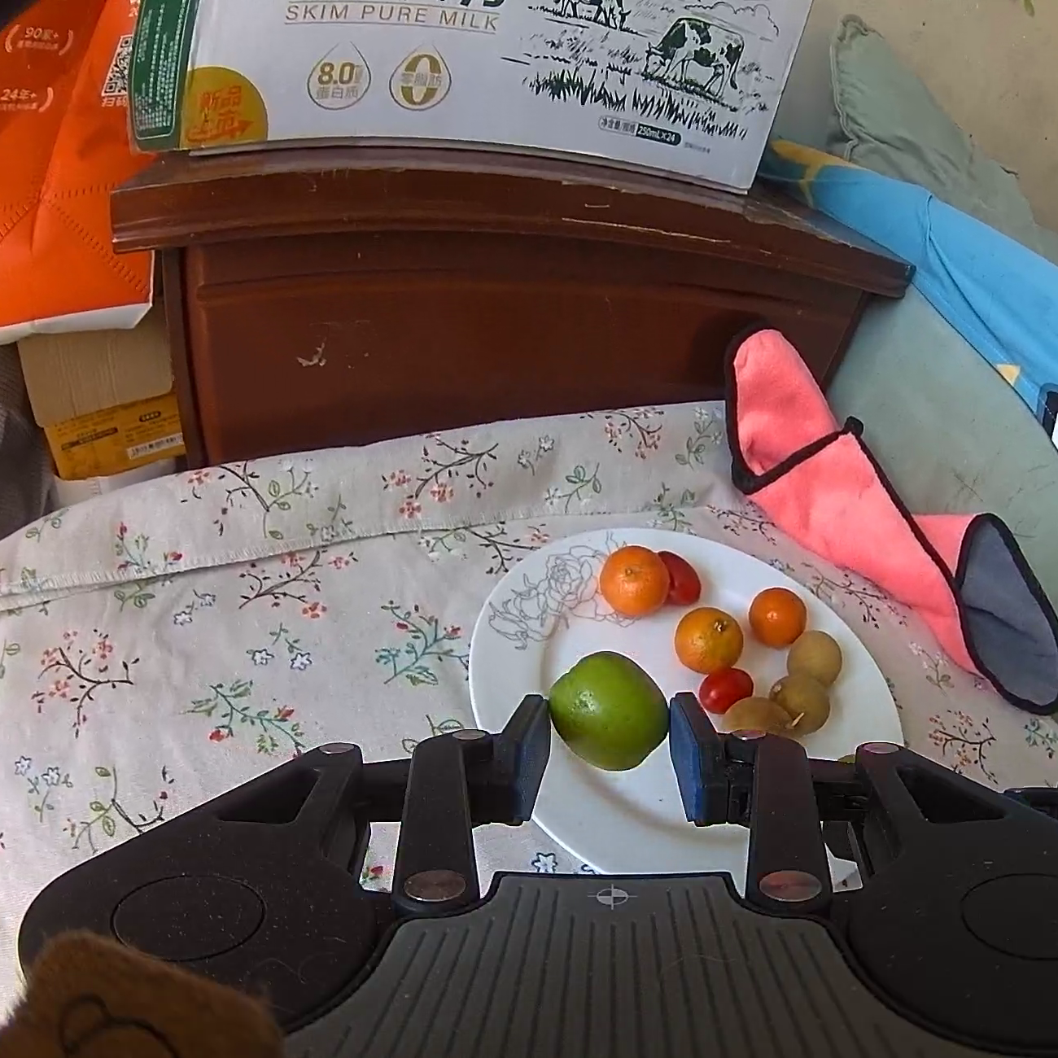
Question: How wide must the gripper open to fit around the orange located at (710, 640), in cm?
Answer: 3.1 cm

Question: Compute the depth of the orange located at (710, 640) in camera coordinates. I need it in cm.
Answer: 26.2 cm

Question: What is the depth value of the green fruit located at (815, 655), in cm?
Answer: 27.2 cm

